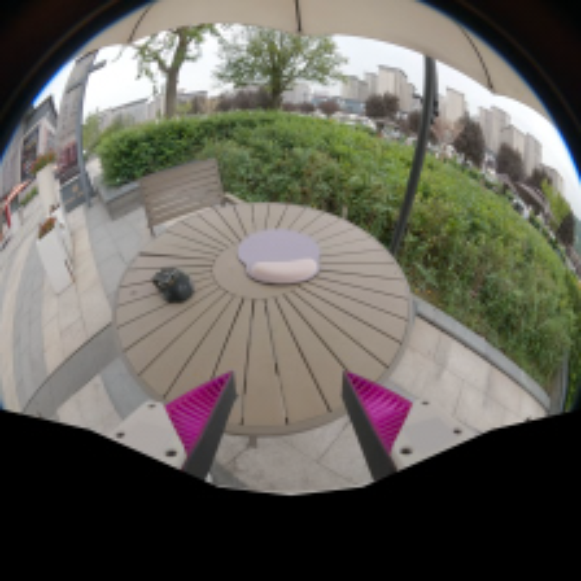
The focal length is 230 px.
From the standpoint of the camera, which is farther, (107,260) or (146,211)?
(107,260)

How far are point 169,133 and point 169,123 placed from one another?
0.189 metres

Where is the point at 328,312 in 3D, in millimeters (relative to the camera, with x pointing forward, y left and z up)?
(492, -82, -50)

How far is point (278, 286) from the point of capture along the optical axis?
1.768ft

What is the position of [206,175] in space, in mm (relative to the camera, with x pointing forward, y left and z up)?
(1142, 496, 671)

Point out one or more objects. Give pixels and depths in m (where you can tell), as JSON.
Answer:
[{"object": "hedge", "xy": [390, 169], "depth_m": 1.714}, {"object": "slatted round table", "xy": [260, 312], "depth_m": 0.479}, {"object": "pale overcast sky", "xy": [369, 55]}]

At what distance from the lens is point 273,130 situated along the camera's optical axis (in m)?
2.463

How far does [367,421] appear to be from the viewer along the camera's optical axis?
3.60 inches

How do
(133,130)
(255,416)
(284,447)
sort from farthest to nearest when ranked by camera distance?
1. (133,130)
2. (284,447)
3. (255,416)

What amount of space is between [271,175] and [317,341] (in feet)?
7.872

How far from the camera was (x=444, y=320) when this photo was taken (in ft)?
4.926

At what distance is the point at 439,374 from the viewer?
1.208 m

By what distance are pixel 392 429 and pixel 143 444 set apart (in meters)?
0.110

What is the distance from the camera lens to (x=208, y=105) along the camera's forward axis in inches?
135.83

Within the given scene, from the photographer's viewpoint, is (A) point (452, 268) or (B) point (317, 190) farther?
(B) point (317, 190)

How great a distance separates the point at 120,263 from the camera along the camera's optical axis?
67.37 inches

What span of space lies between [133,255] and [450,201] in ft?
9.376

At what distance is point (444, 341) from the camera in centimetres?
140.3
